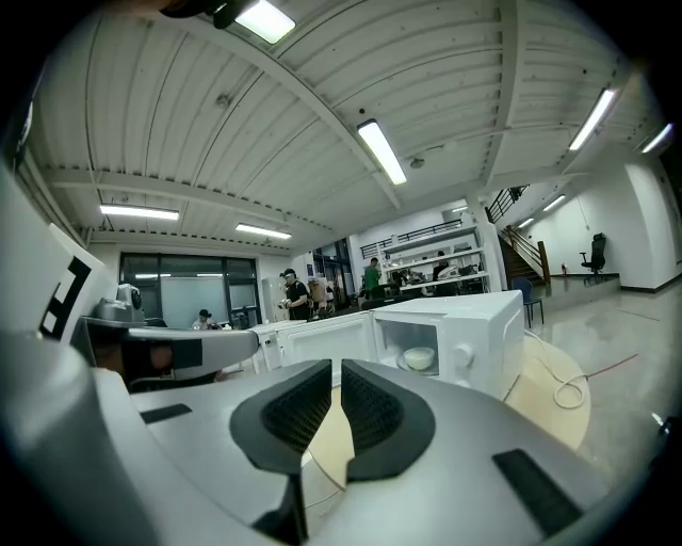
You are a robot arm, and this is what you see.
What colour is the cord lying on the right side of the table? The cord is white.
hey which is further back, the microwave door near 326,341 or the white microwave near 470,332 Probably the microwave door.
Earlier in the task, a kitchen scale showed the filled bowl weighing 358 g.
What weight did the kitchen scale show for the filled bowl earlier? 358 g
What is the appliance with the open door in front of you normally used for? Heating food
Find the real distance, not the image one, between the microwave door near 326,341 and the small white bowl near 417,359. I get 0.31 metres.
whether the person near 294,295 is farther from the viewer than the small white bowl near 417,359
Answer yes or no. Yes
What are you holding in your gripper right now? My gripper isn't holding anything.
